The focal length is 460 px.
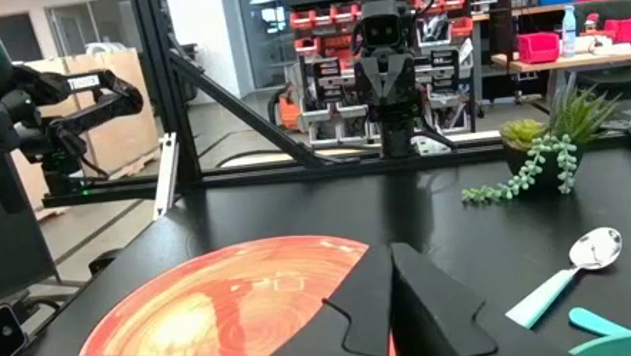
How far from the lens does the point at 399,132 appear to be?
2.416 feet

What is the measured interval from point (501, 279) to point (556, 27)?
3.86m

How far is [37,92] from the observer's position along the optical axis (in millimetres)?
823

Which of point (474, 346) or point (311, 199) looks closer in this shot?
point (474, 346)

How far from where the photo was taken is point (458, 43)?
2.15m

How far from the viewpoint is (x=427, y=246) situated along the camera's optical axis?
0.49 m

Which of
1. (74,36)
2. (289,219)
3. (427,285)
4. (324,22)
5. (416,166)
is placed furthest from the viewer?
(74,36)

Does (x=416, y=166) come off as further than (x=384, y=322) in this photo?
Yes

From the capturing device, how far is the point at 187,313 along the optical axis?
426 millimetres

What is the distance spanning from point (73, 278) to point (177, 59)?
88.36 inches

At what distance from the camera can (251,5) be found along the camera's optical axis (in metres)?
4.80

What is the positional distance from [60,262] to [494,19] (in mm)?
2881

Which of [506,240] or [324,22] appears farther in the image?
[324,22]

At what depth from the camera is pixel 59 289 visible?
2.44 metres

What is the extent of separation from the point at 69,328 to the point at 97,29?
493.2cm

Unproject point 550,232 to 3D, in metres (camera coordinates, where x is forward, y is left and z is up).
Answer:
(0.473, -0.253, -0.059)

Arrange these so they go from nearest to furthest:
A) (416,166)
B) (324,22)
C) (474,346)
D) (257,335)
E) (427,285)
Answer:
1. (474,346)
2. (427,285)
3. (257,335)
4. (416,166)
5. (324,22)

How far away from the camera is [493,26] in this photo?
253.5 cm

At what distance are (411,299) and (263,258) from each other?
426 mm

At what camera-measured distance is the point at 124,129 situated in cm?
356.7

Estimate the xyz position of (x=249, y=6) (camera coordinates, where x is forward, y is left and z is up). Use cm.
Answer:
(481.3, 68.3, 178.6)

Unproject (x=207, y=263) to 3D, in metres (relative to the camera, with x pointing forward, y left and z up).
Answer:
(0.493, 0.114, -0.092)

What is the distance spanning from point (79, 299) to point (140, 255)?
0.10 metres
